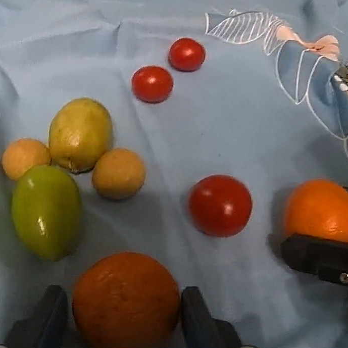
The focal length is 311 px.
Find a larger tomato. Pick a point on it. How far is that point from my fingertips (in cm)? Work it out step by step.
Where the fingertips would meet: at (129, 297), depth ≈ 13.1 cm
Larger tomato: at (220, 206), depth ≈ 14.0 cm
Ahead = object depth - fingertip depth = 14.0 - 13.1 = 0.9 cm
Right of the fingertips ≈ 4.3 cm
Down from the fingertips ≈ -4.0 cm
Distance = sqrt(ahead^2 + right^2 + down^2) = sqrt(0.9^2 + 4.3^2 + (-4.0)^2) = 5.9 cm
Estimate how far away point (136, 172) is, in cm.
15.3
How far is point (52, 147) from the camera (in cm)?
15.4
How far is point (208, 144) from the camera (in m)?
0.19
